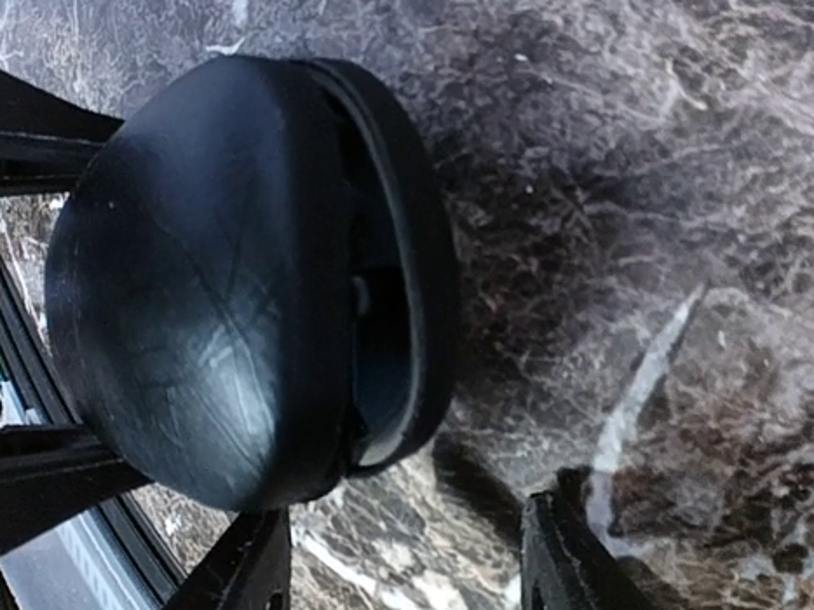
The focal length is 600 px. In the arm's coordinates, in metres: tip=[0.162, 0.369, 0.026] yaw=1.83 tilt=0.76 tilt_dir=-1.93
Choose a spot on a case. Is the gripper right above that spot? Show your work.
Case: pixel (229, 305)
Spot straight below the gripper: (461, 486)
Gap right in the image ~ 0.004 m
Gap up in the image ~ 0.043 m
Image right, in the arm's axes = (cos(yaw), sin(yaw)) = (cos(1.83), sin(1.83)) = (-0.256, 0.967)
Image up, in the arm's axes = (-sin(yaw), cos(yaw)) = (-0.967, -0.256)
Move = gap right * image right + gap up * image up = 0.004 * (-0.256, 0.967) + 0.043 * (-0.967, -0.256) = (-0.043, -0.007) m
Goal = tip + move = (0.162, 0.369) + (-0.043, -0.007) = (0.119, 0.362) m
Length of the move = sqrt((-0.043)**2 + (-0.007)**2) = 0.044 m
Lined up (within 0.02 m)? 0.044 >= 0.02, so no
